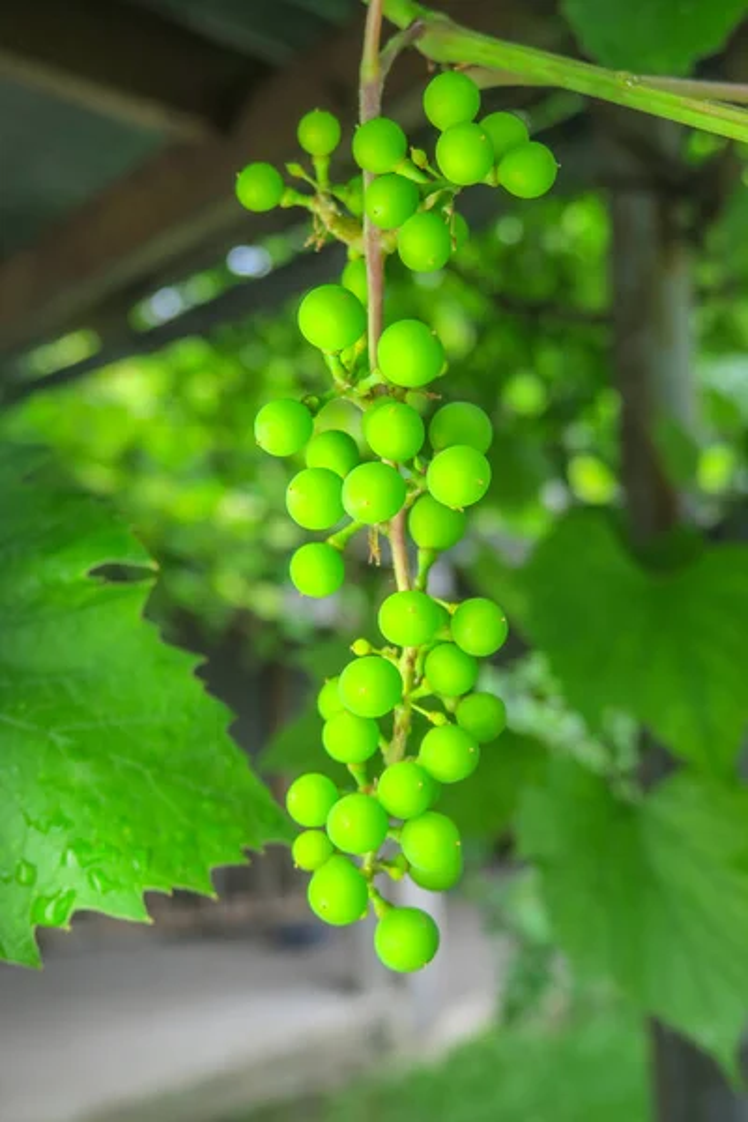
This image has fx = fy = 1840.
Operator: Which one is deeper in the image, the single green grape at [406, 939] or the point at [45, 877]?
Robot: point at [45, 877]
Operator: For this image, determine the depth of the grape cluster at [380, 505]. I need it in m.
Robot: 0.290
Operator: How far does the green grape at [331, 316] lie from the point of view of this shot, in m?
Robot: 0.295
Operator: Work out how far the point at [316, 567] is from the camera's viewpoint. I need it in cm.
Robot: 31.1
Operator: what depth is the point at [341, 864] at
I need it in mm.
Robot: 305
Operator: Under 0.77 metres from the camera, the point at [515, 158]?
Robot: Yes
